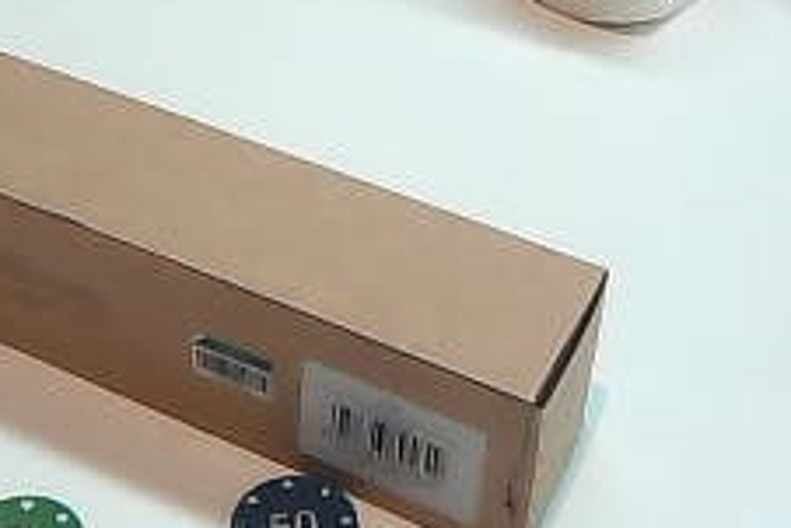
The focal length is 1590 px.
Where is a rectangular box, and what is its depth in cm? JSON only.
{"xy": [292, 305], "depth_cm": 46.5}
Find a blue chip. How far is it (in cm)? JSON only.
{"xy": [299, 515], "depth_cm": 48.4}
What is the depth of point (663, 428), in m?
0.521
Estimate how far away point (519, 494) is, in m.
0.459
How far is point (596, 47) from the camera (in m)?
0.695
